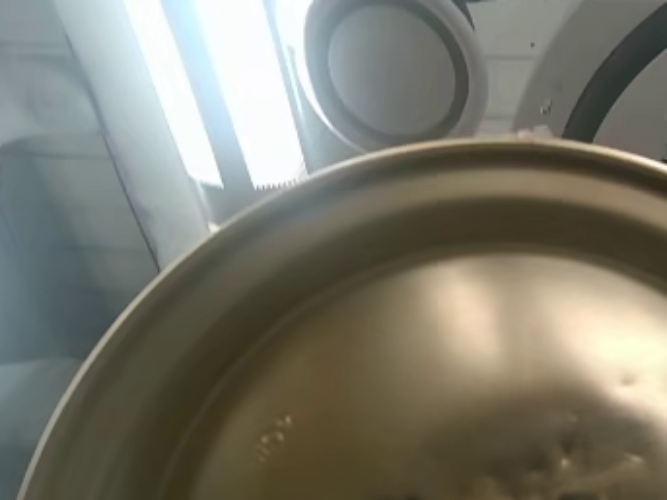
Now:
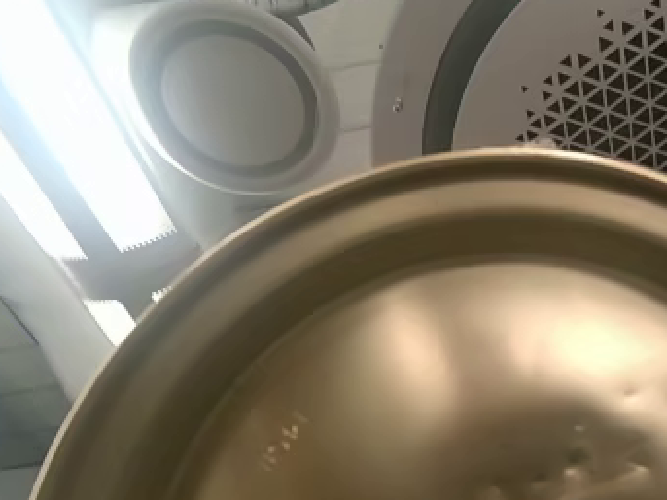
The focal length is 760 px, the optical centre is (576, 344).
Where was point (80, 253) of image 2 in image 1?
[218, 181]
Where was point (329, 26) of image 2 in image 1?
[497, 18]
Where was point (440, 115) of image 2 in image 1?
[582, 124]
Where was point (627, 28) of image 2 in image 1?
out of view
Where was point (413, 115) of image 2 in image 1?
[557, 119]
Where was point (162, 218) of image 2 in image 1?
[299, 165]
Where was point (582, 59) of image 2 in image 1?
out of view
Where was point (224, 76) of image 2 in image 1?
[389, 46]
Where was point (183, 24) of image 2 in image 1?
out of view
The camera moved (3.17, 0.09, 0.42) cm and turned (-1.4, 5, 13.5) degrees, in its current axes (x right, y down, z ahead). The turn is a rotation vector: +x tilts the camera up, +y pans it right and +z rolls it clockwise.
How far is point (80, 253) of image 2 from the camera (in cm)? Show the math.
Same point in image 1: (218, 181)
Lens distortion: too large to triangulate
Depth ≈ 117.3 cm
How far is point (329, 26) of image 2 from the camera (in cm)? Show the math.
Same point in image 1: (497, 18)
Lens distortion: small
Corrected for the turn = (497, 18) rotated by (1.4, -5, -13.5) degrees = (350, 26)
Disparity in x = 350 − 329 = 21 px
Pixels from centre = 350 − 576 = -226 px
Depth = (focal length × move right − pixels from centre × move ahead) / disparity = (760 × 3.17 − (-226) × 0.42) / 21 = (2409.2 − (-94.92)) / 21 = 2504.12 / 21 = 119.2 cm
